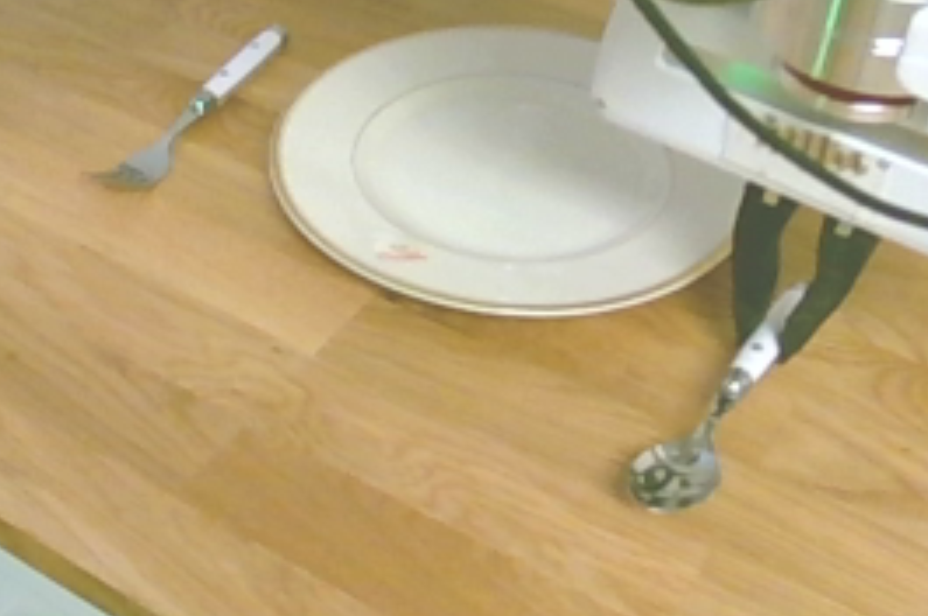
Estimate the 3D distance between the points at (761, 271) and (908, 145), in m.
0.102
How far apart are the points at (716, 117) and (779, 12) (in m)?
0.076
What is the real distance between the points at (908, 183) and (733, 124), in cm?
6.9
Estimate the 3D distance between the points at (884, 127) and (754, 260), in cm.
9.9
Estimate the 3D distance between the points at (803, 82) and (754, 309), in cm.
13.8
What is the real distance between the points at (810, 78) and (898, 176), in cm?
6.2
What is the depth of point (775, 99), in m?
0.517
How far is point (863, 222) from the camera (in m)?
0.521
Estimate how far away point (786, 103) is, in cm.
51.5
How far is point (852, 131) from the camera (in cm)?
50.3
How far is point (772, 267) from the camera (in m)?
0.572
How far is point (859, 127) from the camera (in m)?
0.501
